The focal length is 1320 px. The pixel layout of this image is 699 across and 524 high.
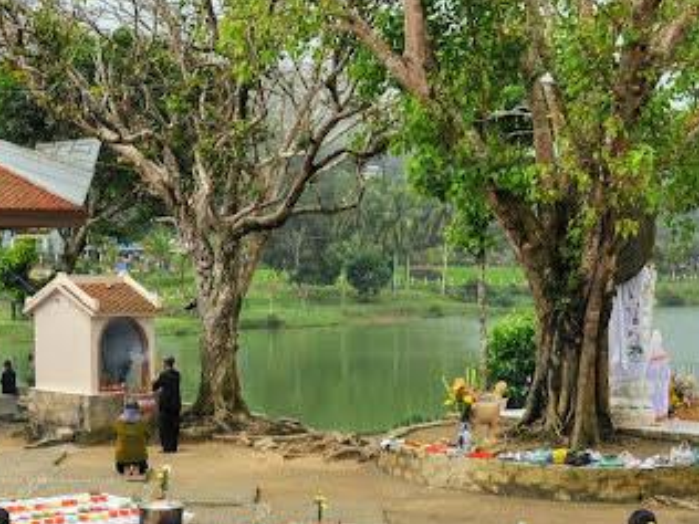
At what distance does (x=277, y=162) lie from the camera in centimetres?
2305

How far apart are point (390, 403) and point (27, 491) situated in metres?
24.6

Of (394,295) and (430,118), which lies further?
(394,295)

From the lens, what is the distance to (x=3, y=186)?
23.4m

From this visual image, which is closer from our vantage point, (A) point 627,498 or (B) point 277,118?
(A) point 627,498

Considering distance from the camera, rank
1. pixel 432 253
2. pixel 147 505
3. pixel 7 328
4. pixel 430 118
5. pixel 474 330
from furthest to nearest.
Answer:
pixel 432 253 → pixel 474 330 → pixel 7 328 → pixel 430 118 → pixel 147 505

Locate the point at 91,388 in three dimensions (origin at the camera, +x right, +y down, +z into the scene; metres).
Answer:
(-3.99, 1.95, 20.16)

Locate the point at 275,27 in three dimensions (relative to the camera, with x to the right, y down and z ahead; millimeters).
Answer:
(-942, -2913, 16740)

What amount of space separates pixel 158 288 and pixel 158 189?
134 ft

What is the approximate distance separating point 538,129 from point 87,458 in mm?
7789

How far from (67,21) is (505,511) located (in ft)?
40.8

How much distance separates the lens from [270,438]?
69.6ft

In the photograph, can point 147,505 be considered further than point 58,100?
No

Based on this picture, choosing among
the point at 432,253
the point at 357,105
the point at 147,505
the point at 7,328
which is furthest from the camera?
the point at 432,253

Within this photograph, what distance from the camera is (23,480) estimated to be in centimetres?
1684

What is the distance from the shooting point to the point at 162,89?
84.7 ft

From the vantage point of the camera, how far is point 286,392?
43.0 meters

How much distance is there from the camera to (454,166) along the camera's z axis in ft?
58.2

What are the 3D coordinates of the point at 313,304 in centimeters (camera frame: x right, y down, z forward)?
(-191, 217, 6824)

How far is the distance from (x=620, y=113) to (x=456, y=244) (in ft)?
19.2

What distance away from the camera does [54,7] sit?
75.2 feet

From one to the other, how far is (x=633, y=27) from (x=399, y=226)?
5404 cm

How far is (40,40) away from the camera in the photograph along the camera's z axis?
2393cm
